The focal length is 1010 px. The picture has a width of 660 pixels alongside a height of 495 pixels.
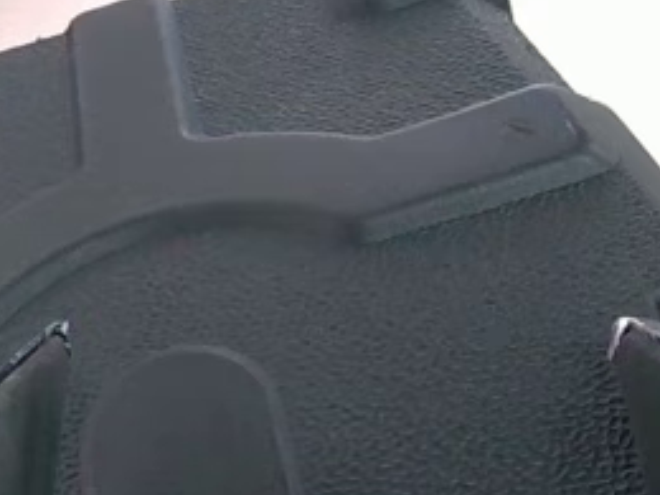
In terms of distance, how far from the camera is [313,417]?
11.3cm

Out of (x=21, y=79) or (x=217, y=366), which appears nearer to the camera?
(x=217, y=366)

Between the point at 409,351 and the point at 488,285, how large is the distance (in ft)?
0.045

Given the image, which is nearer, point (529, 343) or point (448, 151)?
point (529, 343)

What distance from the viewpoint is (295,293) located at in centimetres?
12.9

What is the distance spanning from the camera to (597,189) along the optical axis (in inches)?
5.24

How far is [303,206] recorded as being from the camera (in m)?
0.137

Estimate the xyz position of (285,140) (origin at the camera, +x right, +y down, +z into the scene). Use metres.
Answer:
(-0.007, -0.015, 0.149)

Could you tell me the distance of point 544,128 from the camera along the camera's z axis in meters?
0.137

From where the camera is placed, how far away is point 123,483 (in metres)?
0.111

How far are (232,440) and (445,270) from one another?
35 millimetres

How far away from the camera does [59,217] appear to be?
148mm

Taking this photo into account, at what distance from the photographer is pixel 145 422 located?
0.384ft

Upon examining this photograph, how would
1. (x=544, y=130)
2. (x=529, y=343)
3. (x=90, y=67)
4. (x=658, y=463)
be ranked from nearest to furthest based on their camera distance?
1. (x=658, y=463)
2. (x=529, y=343)
3. (x=544, y=130)
4. (x=90, y=67)

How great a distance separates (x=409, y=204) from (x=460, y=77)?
0.108 ft

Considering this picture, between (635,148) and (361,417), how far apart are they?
0.056m

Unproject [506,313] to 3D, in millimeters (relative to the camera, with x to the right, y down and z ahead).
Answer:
(21, 8, 120)

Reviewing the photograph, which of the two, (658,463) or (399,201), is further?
(399,201)

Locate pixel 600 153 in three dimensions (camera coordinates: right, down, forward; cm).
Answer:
(3.5, -1.2, 13.4)

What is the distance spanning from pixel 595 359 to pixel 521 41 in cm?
7.0

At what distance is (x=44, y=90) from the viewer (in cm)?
17.9

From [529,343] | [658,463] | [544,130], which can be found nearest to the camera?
[658,463]

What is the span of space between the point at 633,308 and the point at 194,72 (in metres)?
0.088
